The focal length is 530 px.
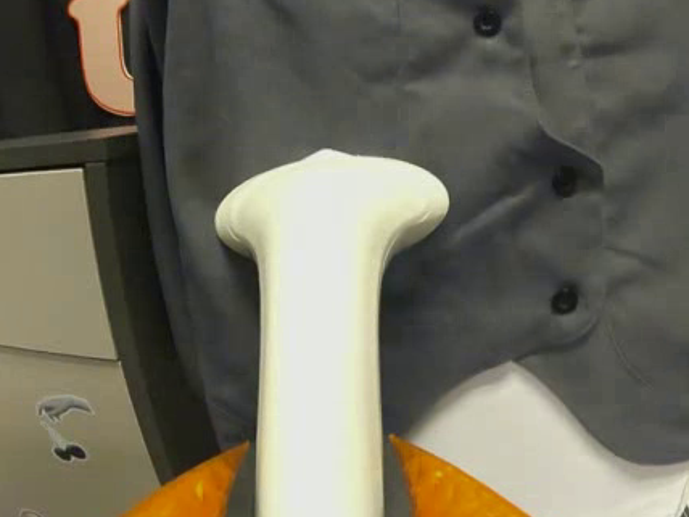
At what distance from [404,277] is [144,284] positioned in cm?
17.5

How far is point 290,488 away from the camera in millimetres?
107

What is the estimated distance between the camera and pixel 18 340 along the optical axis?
1.153 feet

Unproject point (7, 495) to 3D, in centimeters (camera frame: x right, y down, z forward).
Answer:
(-38.0, 32.1, 45.6)

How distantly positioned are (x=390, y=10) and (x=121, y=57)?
35.72 inches

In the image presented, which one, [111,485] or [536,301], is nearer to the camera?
[536,301]

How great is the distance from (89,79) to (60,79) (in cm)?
9.1

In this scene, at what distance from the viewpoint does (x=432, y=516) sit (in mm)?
102

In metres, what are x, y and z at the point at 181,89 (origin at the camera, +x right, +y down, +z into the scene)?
(-0.087, -0.103, 0.259)

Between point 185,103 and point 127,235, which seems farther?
point 127,235

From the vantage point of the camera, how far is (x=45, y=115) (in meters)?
1.012

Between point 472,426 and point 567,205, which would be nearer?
point 567,205

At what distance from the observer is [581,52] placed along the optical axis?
0.257 meters

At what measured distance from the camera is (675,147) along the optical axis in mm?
261

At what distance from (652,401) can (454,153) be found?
0.731 feet

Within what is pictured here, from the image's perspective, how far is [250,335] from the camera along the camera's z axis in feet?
0.992

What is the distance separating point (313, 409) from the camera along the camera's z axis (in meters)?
0.123

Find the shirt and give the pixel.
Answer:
(467, 99)

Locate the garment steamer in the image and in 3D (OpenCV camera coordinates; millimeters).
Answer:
(324, 405), at (-5, 41, 124)
